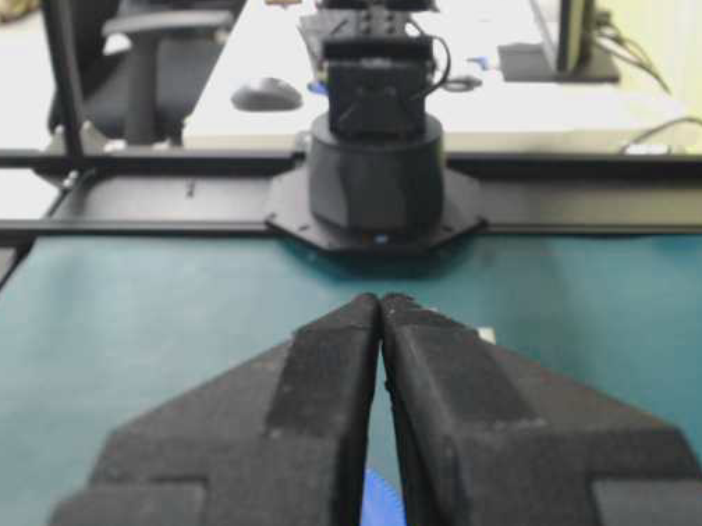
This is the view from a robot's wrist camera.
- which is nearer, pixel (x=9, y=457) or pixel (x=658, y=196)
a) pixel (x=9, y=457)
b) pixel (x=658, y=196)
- a) pixel (x=9, y=457)
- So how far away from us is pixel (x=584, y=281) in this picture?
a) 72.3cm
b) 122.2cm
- a) 72.3cm
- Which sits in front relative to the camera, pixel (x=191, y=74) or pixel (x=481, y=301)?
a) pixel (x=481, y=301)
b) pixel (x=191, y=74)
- a) pixel (x=481, y=301)
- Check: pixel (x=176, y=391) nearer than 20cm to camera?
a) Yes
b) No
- b) No
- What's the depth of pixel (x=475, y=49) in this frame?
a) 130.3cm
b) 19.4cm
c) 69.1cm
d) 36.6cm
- a) 130.3cm
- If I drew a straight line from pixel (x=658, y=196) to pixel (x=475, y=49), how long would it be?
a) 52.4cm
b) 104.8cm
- a) 52.4cm
